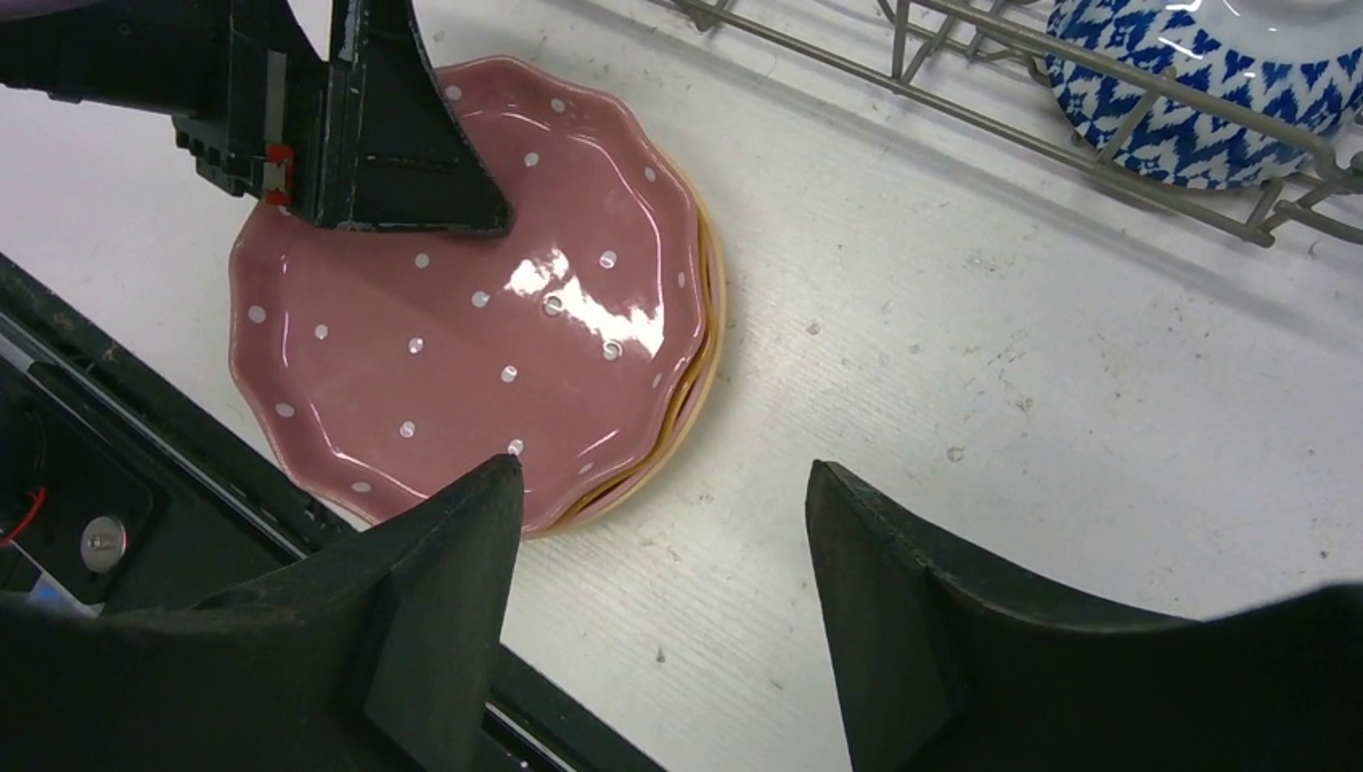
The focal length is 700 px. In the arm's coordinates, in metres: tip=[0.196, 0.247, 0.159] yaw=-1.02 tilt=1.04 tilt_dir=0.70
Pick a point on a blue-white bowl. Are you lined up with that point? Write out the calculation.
Blue-white bowl: pixel (1265, 52)
Where the gripper would land, going straight down: (758, 481)
Error right in the image ≈ 0.175 m
Error up in the image ≈ 0.136 m
Image right, in the arm's axes = (cos(yaw), sin(yaw)) = (cos(-1.02), sin(-1.02)) = (0.523, -0.852)
Image up, in the arm's axes = (-sin(yaw), cos(yaw)) = (0.852, 0.523)
Move = error right × image right + error up × image up = 0.175 × (0.523, -0.852) + 0.136 × (0.852, 0.523) = (0.207, -0.078) m
Goal = tip + move = (0.196, 0.247) + (0.207, -0.078) = (0.403, 0.169) m
Distance to move = √(0.207² + (-0.078)²) = 0.221 m
Lined up (within 0.02 m)? 0.221 ≥ 0.02, so no
